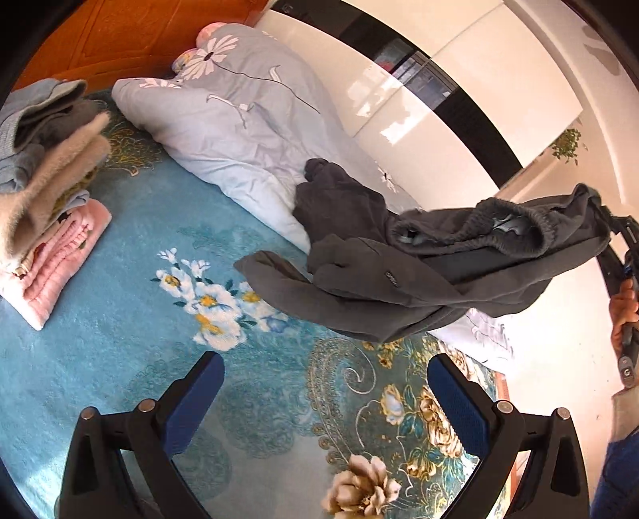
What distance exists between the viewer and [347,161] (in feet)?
2.771

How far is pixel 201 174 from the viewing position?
431mm

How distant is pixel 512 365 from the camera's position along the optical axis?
0.902 meters

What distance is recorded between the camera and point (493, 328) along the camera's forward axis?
0.872 m

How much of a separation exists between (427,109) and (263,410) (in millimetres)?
1692

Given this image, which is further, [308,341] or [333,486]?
[308,341]

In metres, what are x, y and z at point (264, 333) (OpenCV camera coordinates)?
(-0.087, 0.082, 0.360)

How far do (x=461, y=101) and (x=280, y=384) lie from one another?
1.854 m

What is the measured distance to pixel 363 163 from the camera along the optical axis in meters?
0.985

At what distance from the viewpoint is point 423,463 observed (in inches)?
14.55

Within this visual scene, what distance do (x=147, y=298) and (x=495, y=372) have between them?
1.198 meters

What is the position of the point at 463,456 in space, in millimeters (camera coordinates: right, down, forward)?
(373, 466, 441)

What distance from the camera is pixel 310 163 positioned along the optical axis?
603 millimetres

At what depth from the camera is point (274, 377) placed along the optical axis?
1.077 feet

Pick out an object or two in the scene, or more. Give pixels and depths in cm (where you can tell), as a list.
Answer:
- white flower motif (208, 295): 33.8 cm
- pale blue duvet (239, 132): 44.1 cm
- teal blanket (119, 351): 21.4 cm
- grey sweatpants (419, 272)

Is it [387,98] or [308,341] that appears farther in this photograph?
[387,98]

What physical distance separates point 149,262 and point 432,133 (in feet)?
5.374

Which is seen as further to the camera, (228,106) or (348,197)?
(348,197)
